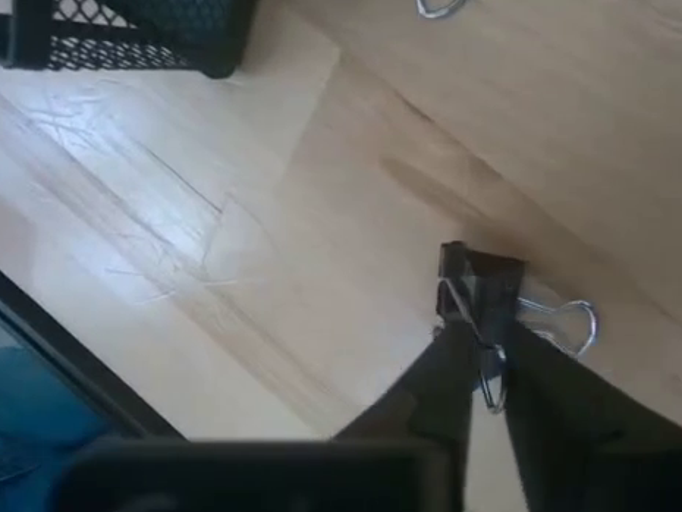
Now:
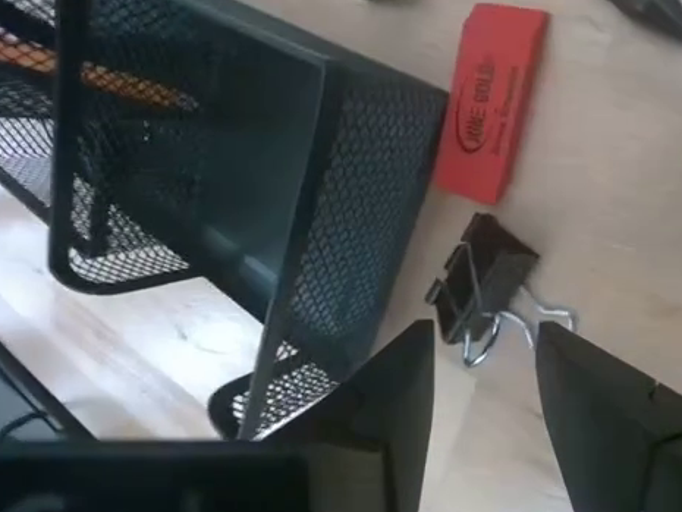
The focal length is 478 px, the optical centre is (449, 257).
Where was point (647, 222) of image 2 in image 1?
out of view
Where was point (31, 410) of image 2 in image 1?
out of view
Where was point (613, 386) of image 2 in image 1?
on the gripper
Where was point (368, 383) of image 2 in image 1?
on the gripper
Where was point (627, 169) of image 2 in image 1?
out of view
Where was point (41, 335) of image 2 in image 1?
out of view
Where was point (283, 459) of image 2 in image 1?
on the gripper
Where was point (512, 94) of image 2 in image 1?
out of view
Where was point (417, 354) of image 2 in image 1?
on the gripper
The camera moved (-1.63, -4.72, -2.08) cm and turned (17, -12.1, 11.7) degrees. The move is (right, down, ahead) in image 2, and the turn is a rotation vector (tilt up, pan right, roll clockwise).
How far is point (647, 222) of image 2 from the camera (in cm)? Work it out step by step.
Match in image 1: out of view, so can't triangulate
Depth by eye ~ 11.6 cm
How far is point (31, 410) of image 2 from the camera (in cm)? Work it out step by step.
Match in image 1: out of view, so can't triangulate
Depth by eye ~ 34.8 cm
